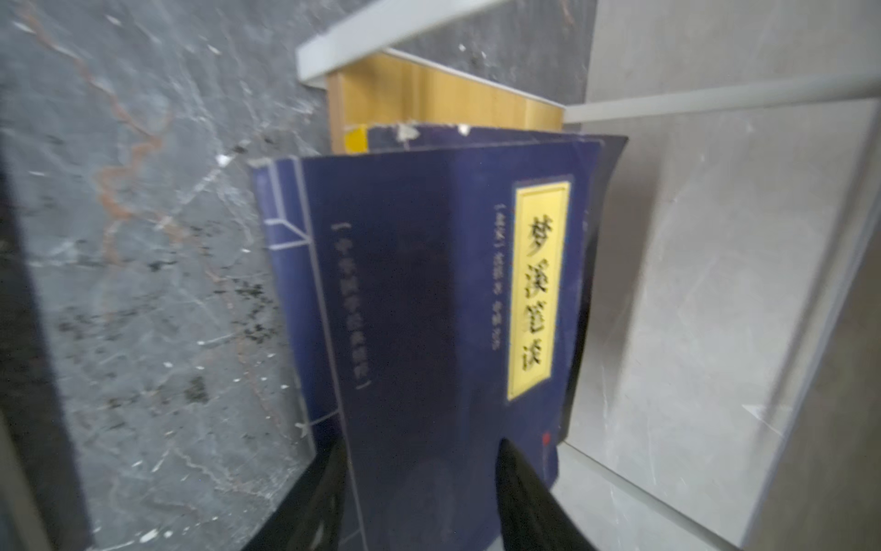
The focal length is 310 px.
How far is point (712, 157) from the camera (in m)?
0.300
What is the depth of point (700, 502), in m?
0.370
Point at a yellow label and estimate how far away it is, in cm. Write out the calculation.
Position in the image: (541, 287)
Endpoints: (521, 394), (544, 184)
Size in the image = √((544 - 521)² + (394 - 184)²) = 211 px
True size ≈ 9.2 cm
Depth = focal length × true size / size in the image = 310 × 9.2 / 211 = 13.5 cm
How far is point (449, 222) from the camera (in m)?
0.101
